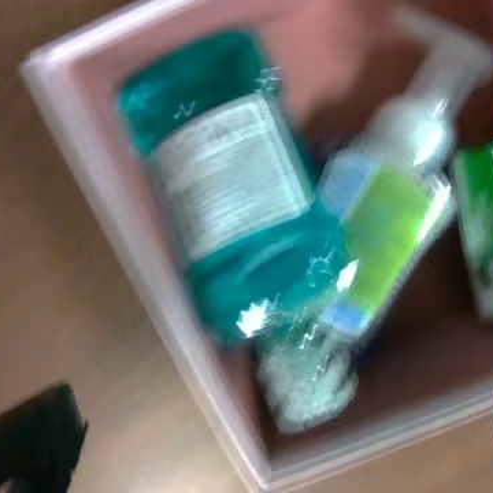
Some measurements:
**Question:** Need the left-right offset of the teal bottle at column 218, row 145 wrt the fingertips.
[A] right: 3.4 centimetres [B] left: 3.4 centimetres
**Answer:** [B] left: 3.4 centimetres

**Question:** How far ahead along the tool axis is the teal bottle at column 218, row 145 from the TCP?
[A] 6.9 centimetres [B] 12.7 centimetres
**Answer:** [B] 12.7 centimetres

